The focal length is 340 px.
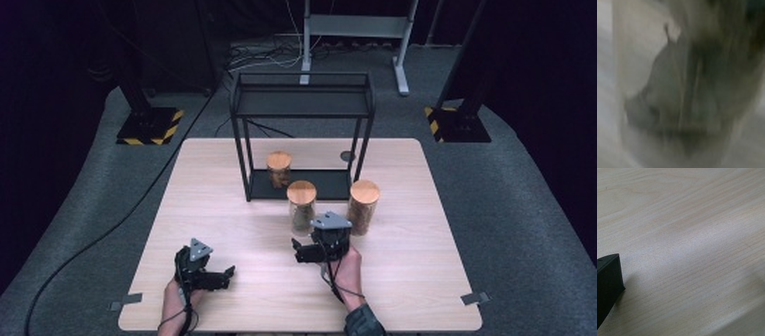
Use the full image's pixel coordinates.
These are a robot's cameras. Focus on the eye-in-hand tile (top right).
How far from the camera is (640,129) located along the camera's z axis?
15.6 centimetres

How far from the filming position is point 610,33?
229mm

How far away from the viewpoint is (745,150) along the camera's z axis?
0.612 ft

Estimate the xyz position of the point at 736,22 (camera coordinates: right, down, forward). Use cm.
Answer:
(1.7, -2.0, 11.4)

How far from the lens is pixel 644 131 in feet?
0.508

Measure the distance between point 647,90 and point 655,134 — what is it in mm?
25

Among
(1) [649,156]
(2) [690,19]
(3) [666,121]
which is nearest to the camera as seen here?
(2) [690,19]

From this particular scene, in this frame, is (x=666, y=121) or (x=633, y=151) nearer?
(x=666, y=121)

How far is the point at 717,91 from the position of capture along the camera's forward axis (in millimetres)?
134

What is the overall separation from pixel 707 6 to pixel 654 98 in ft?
0.151

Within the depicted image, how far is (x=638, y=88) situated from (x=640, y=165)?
0.051 metres

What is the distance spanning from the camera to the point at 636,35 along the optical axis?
123 millimetres

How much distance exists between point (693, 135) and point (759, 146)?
2.10 inches

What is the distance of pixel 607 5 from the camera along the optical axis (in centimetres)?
24.7

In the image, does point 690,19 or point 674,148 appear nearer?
point 690,19

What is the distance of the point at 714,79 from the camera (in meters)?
0.129

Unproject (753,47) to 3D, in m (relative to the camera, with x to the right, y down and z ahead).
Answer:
(0.024, -0.013, 0.124)
